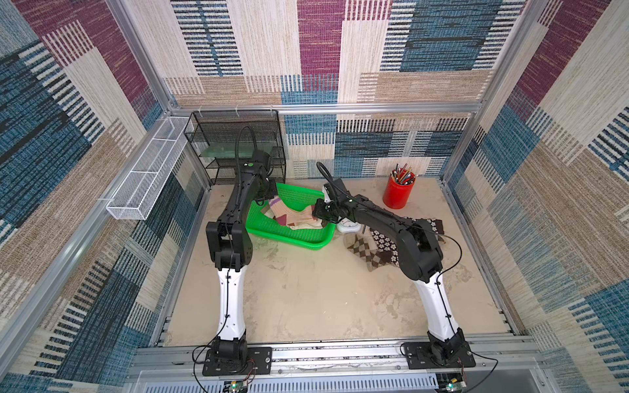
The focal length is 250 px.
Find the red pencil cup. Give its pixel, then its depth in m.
(397, 189), 1.010 m
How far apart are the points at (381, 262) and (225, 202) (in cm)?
74.1
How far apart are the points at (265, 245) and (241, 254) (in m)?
0.391
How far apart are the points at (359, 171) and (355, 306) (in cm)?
65.3
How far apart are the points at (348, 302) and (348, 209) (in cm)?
34.2
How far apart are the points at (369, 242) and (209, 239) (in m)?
0.624
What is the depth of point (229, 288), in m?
0.634
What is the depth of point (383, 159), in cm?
119.4
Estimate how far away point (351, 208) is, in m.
0.737
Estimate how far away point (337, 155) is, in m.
1.166
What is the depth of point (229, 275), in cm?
63.3
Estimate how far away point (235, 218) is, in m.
0.621
